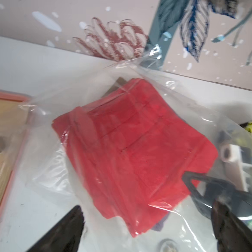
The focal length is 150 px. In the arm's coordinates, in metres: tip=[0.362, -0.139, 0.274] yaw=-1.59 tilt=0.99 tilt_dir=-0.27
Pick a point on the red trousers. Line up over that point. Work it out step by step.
Red trousers: at (134, 146)
Where the gripper would land: (104, 208)
Offset right in the image ≈ 0.029 m
Offset up in the image ≈ 0.095 m
Image right, in the arm's axes = (cos(yaw), sin(yaw)) = (cos(-1.59), sin(-1.59)) = (-0.019, -1.000)
Image up, in the arm's axes = (-sin(yaw), cos(yaw)) = (1.000, -0.019)
Move = offset right · image right + offset up · image up = 0.029 · (-0.019, -1.000) + 0.095 · (1.000, -0.019) = (0.094, -0.031) m
Target = tip + move = (0.362, -0.139) + (0.094, -0.031) = (0.456, -0.170) m
Distance to move = √(0.094² + (-0.031)²) = 0.099 m
Lined up to begin with (within 0.02 m)? 0.099 ≥ 0.02, so no
